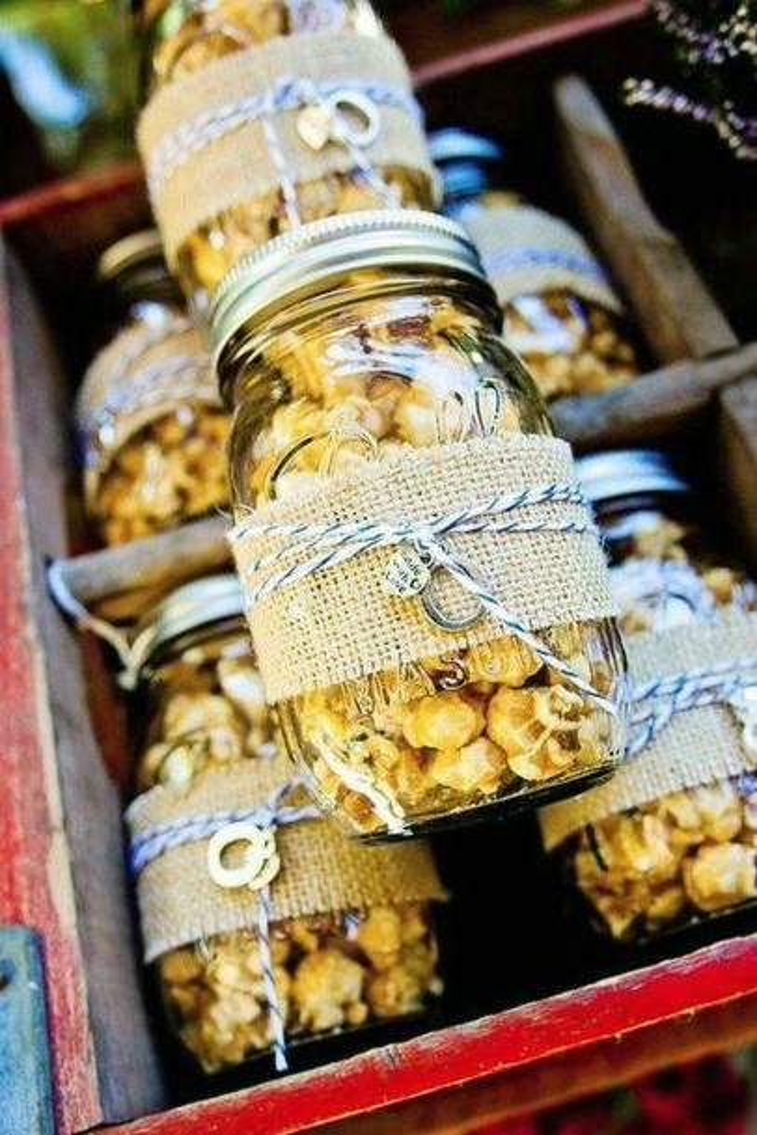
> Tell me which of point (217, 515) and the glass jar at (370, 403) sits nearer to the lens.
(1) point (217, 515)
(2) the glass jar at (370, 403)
(2) the glass jar at (370, 403)
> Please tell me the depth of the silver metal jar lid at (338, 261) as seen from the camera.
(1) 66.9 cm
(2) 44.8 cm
(2) 44.8 cm
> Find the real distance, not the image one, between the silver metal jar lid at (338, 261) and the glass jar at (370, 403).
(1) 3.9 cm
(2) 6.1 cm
(1) 3.9 cm
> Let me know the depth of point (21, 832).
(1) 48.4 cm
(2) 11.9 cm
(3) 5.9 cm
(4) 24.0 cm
(1) 48.4 cm
